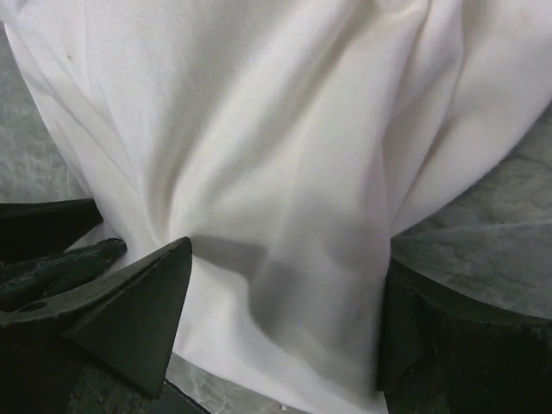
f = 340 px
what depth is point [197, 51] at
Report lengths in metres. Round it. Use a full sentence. Point [197, 51] is at a depth of 0.13 m.
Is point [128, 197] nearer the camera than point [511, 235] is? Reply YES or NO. NO
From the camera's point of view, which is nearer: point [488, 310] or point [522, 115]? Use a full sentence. Comparing how far point [488, 310] and point [522, 115] are from the camera, the nearer is point [488, 310].
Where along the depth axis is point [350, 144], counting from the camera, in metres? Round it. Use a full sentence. In camera coordinates, point [350, 144] has a depth of 0.11 m.
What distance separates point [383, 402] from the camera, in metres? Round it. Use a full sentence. Looking through the camera, point [383, 402] is about 0.11 m away.
